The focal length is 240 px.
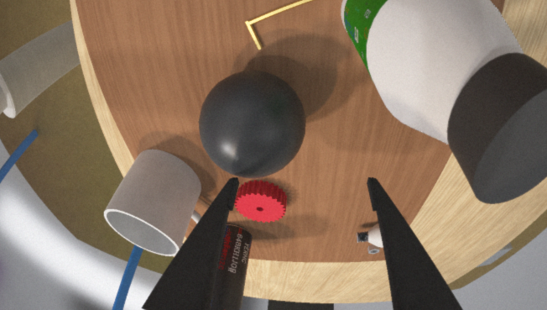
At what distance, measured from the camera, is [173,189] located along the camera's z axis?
8.26 inches

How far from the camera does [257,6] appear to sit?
0.416ft

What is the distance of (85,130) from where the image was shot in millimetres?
1497

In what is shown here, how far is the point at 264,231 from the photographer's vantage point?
12.16 inches

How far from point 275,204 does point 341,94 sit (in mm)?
125

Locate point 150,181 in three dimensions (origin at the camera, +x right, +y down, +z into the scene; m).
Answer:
(-0.113, 0.025, 0.199)

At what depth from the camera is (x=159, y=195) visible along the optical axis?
197 millimetres

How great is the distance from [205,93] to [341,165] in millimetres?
133

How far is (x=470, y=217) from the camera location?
9.99 inches

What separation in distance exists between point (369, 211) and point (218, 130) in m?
0.207

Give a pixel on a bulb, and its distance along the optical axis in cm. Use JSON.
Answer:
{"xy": [371, 236], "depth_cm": 25.6}

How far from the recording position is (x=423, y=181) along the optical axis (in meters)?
0.211

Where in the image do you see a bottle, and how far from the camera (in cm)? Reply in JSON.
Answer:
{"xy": [439, 59], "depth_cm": 3.8}

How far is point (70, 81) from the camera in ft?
3.933

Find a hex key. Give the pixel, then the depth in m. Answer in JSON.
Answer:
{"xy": [279, 11], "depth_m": 0.125}

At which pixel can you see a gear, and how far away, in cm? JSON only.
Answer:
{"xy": [261, 201], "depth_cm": 23.2}

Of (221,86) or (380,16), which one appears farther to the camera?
(221,86)

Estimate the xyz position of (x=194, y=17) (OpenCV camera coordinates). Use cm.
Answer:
(-5.5, -9.0, 13.5)

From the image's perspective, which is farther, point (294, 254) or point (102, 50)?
point (294, 254)

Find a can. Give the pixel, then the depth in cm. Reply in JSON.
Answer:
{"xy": [231, 278], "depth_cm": 25.0}

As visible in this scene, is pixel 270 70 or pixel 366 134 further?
pixel 366 134

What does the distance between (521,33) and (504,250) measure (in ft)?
8.670

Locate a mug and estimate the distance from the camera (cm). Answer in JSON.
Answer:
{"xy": [155, 202], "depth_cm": 19.0}
